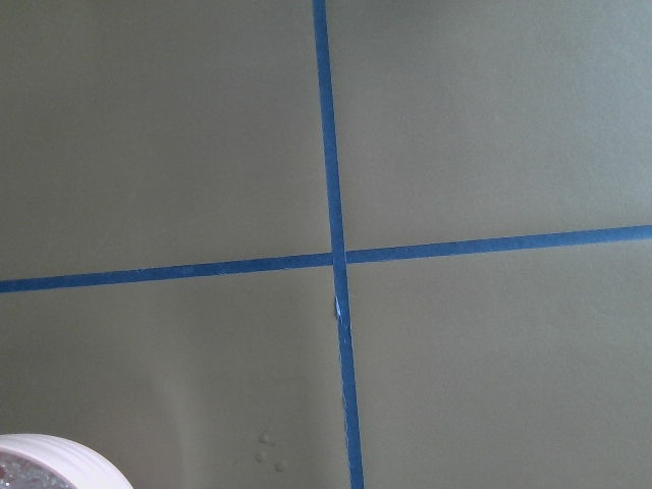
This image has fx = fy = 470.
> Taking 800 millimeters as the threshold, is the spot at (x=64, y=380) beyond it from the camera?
no
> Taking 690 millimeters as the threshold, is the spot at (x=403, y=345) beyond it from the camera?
no
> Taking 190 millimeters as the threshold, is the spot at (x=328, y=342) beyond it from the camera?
yes
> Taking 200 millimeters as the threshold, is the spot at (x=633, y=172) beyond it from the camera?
yes
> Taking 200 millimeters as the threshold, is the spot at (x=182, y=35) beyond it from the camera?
yes
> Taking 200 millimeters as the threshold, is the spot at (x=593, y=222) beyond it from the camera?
yes
